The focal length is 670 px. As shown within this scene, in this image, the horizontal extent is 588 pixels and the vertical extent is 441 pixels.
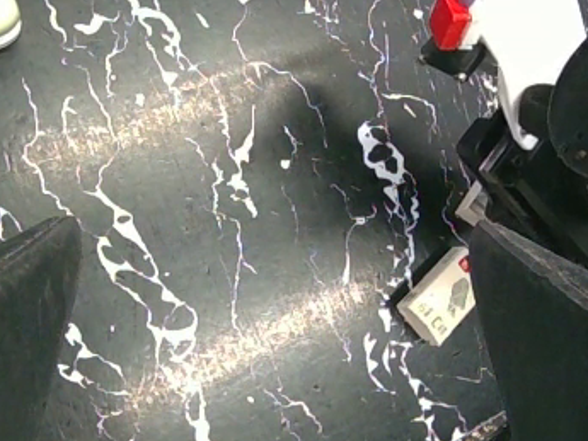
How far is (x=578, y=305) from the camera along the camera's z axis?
0.316 ft

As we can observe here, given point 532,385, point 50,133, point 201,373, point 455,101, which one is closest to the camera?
point 532,385

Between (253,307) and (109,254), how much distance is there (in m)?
0.09

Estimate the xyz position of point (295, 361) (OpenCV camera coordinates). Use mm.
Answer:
(1, 80, 389)

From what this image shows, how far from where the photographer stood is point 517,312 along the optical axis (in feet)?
0.40

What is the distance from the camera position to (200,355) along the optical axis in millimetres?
371

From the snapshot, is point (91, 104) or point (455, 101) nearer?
point (91, 104)

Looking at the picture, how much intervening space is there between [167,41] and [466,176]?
20.6 cm

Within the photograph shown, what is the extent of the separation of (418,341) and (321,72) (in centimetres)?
17.4

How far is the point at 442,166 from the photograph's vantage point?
16.81 inches

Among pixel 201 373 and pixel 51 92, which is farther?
pixel 201 373

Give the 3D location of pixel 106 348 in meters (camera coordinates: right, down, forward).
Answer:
(-0.098, 0.066, 0.354)

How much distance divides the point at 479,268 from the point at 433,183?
0.28m

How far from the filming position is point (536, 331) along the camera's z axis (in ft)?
0.37

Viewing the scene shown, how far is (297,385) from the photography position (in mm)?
389

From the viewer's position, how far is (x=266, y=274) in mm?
385

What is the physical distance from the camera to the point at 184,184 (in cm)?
37.0

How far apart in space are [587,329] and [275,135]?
0.31 metres

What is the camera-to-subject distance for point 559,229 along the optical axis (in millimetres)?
318

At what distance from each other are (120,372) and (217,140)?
0.442 ft

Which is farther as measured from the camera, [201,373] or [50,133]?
[201,373]

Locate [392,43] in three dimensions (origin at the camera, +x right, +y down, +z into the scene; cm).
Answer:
(6.3, -11.3, 41.7)

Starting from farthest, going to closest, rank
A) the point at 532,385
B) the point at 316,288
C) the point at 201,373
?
the point at 316,288
the point at 201,373
the point at 532,385
